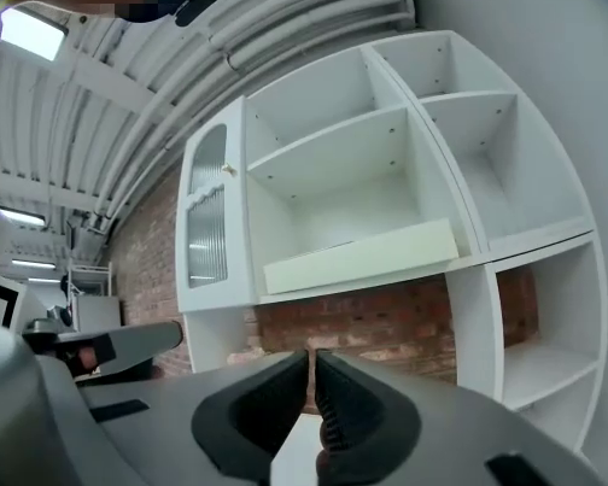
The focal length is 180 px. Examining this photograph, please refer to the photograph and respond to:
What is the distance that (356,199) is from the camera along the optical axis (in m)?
0.546

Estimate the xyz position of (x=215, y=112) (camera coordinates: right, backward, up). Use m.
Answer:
(-0.694, -1.189, 1.013)

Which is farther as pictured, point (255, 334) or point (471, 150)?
point (255, 334)

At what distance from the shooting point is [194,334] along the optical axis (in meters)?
0.466

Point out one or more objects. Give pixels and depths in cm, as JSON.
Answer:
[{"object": "pale slab", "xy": [361, 258], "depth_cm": 26.6}]

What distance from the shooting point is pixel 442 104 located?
263 millimetres

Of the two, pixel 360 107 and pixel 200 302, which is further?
pixel 360 107

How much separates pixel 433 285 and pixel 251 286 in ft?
1.627

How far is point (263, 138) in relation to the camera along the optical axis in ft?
1.832

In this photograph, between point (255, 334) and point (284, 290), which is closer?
point (284, 290)

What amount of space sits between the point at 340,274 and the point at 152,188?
2.233 m

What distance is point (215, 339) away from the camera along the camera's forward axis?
1.712ft

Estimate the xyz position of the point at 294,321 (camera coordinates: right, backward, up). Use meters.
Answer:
(-0.035, -0.635, -0.289)

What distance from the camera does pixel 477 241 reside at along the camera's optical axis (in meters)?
0.203

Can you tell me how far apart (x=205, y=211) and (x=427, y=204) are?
56.0cm

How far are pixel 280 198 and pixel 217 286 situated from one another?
31.7cm

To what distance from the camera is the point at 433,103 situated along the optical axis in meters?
0.266

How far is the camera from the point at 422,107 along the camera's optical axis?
10.62 inches
